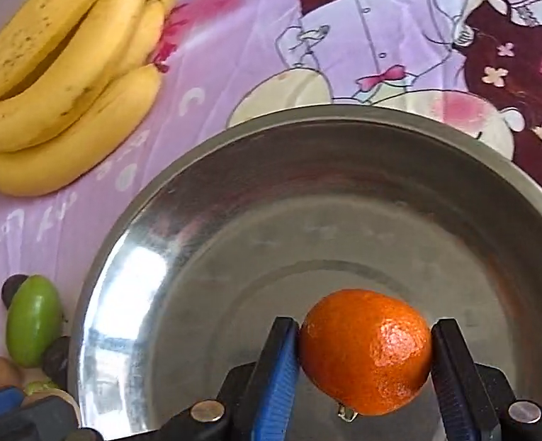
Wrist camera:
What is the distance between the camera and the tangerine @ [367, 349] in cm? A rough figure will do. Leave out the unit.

10

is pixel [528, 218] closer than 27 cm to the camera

Yes.

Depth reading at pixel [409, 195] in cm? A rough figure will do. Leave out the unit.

18

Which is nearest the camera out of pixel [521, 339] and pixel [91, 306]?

pixel [521, 339]

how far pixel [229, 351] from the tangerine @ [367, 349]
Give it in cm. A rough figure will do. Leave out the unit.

11

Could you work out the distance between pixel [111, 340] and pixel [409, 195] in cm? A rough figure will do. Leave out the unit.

16

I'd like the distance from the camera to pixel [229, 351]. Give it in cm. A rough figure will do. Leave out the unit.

20

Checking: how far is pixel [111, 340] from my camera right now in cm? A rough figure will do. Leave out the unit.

20

